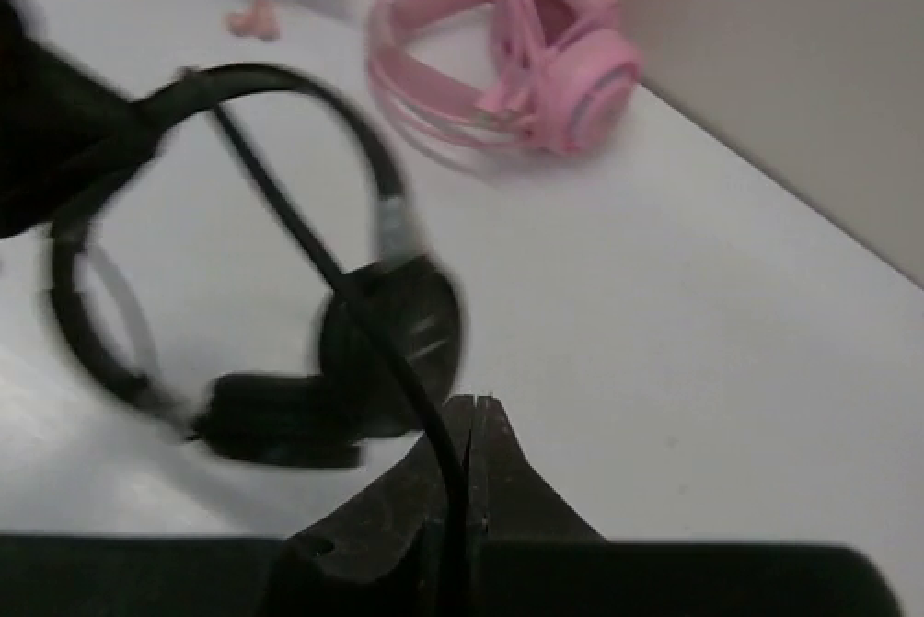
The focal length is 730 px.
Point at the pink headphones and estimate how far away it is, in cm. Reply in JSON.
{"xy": [569, 72], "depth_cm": 54.2}
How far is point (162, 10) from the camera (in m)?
0.548
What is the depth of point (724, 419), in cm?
59.4
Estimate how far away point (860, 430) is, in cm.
63.7
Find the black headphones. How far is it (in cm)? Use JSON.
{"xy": [258, 419], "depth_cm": 29.1}
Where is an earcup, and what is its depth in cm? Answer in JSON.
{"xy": [409, 297], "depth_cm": 28.0}
